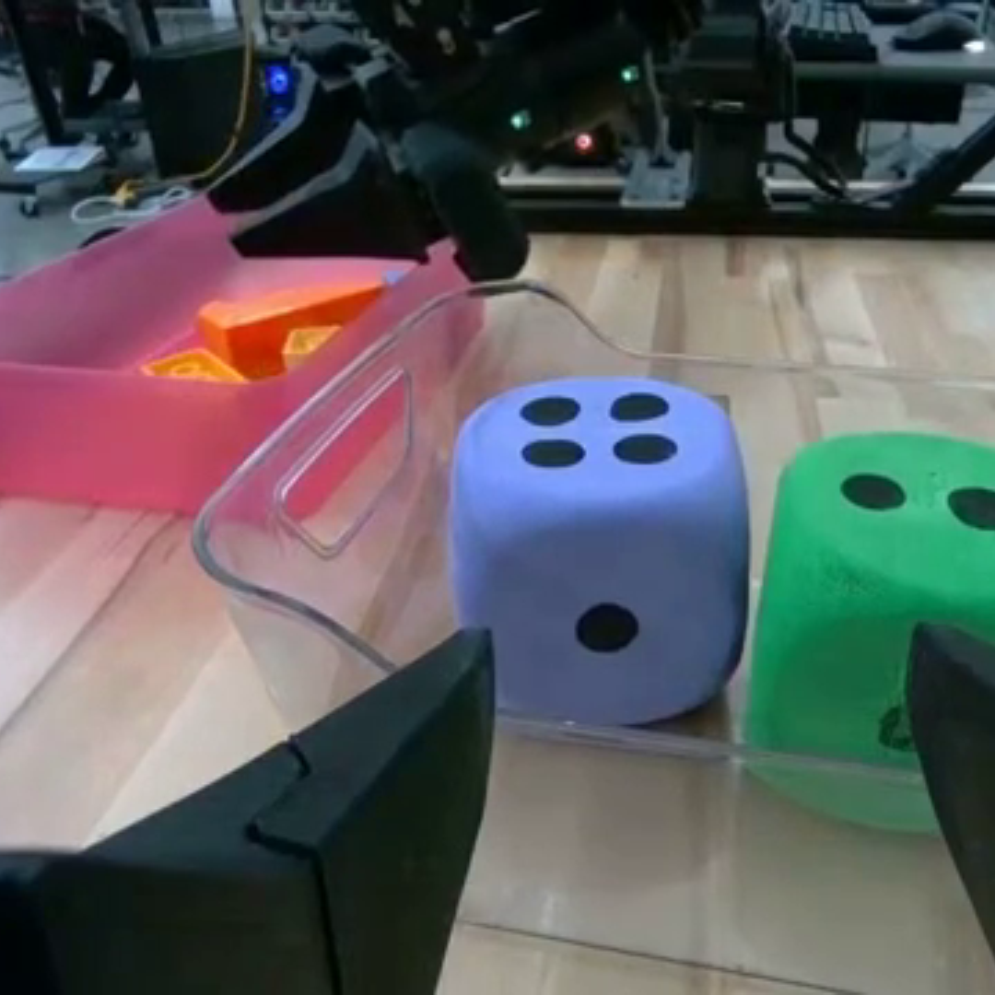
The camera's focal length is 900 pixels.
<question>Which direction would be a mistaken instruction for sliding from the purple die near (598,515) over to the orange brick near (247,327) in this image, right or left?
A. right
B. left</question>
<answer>A</answer>
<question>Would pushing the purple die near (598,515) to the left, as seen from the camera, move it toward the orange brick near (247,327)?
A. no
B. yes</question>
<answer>B</answer>
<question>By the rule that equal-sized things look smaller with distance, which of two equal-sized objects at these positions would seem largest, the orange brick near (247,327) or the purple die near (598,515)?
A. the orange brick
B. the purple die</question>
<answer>B</answer>
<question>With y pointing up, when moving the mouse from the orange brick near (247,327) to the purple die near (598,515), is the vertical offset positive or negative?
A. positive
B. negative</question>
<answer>B</answer>
